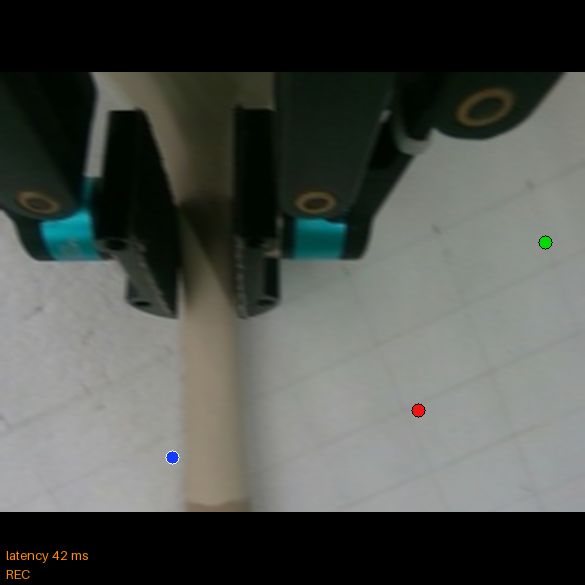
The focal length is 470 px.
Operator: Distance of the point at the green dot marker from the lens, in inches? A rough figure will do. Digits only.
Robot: 5
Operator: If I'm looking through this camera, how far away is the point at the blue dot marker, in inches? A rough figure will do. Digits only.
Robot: 5
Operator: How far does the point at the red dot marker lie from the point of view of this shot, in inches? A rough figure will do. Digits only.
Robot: 5
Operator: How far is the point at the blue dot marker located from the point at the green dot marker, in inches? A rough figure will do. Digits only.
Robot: 4
